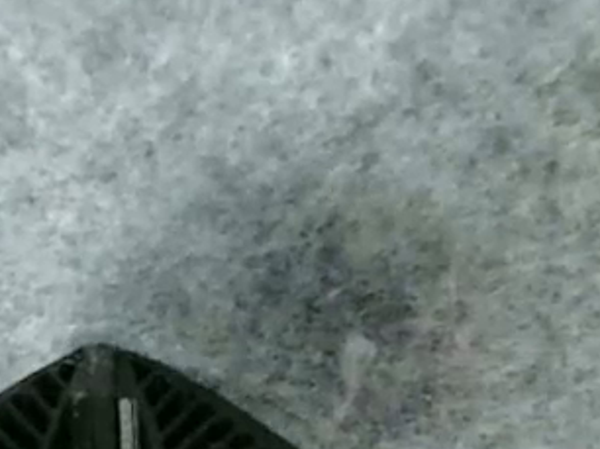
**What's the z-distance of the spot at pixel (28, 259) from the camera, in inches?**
Approx. 4.4 inches

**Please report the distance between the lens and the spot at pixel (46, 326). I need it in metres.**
Approx. 0.116 metres

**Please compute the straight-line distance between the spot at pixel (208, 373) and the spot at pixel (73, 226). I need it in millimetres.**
Approx. 29 millimetres

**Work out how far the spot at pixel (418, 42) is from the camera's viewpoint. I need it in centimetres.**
Approx. 10.7 centimetres

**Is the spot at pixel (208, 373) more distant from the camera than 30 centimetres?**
No

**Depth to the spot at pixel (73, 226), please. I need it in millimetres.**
Approx. 110 millimetres

